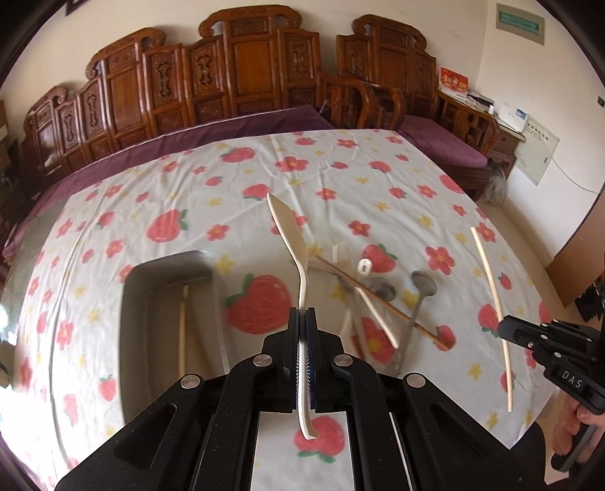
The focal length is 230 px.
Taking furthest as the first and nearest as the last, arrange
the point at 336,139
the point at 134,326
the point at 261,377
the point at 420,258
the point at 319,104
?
the point at 319,104 > the point at 336,139 > the point at 420,258 > the point at 134,326 > the point at 261,377

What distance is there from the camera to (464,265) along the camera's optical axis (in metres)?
0.310

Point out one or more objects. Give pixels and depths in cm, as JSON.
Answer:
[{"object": "carved wooden bench", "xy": [235, 83], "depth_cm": 88.9}, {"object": "grey metal utensil holder", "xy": [151, 276], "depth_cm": 25.1}, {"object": "pale chopstick", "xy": [182, 332], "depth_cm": 23.9}, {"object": "cream rice paddle", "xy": [287, 230], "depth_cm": 14.6}]

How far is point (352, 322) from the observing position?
257mm

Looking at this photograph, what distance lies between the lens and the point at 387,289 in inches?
11.13

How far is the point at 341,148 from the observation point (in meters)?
0.522

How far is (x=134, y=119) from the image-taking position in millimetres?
830

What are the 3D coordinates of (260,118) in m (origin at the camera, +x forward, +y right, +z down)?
(0.939, -0.194, -0.650)

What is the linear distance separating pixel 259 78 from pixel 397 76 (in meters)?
0.811

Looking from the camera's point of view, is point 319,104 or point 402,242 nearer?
point 402,242

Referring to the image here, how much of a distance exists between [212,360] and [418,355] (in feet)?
0.765

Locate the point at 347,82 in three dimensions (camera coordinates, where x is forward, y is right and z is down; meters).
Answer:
(0.679, 0.170, -0.652)

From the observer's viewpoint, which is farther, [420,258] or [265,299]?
[420,258]

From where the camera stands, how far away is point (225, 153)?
0.499 m

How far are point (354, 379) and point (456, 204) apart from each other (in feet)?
1.593

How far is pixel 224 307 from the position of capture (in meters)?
0.265

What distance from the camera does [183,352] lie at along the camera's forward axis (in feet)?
0.740

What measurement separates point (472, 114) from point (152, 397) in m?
1.611
